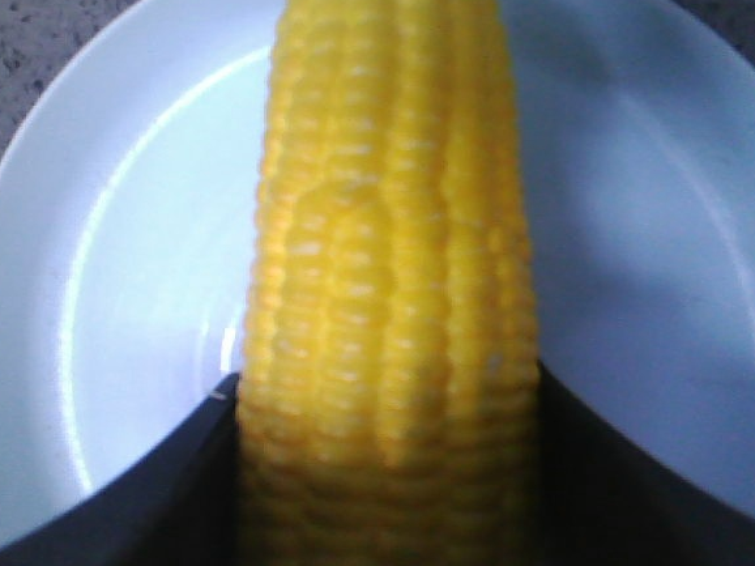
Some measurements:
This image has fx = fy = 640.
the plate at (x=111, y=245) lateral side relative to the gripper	Left
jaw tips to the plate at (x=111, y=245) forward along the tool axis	4 centimetres
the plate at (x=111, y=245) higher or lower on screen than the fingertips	Higher
